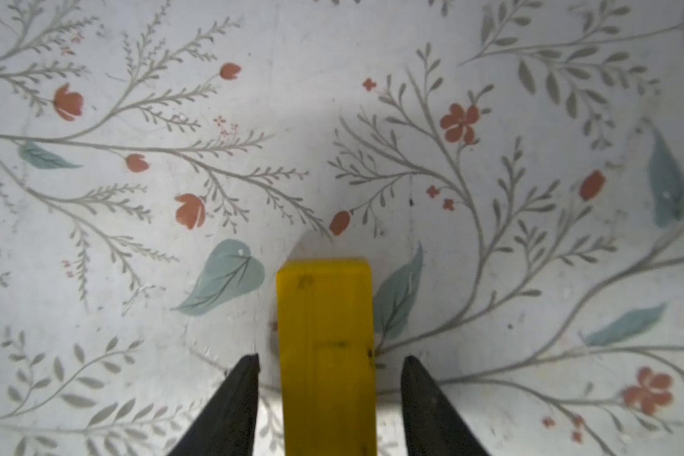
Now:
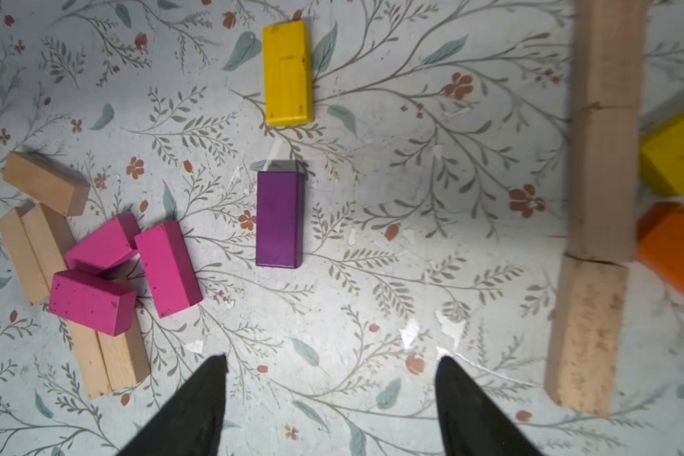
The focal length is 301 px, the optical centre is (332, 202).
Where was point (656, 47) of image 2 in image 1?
out of view
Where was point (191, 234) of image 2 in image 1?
out of view
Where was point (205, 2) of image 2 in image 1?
[135, 165]
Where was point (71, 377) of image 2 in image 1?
out of view
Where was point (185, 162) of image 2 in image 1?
out of view
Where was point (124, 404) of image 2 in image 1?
out of view
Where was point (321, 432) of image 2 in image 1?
out of view
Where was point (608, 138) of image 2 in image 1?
out of view
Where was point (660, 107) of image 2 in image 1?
out of view
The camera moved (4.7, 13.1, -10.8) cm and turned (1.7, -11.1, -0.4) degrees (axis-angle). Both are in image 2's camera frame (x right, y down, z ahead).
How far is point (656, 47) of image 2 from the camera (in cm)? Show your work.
Match in image 1: out of view, so can't triangulate
Estimated depth: about 16.4 cm
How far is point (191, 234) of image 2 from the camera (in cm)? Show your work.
Match in image 1: out of view, so can't triangulate
Estimated depth: about 23.1 cm
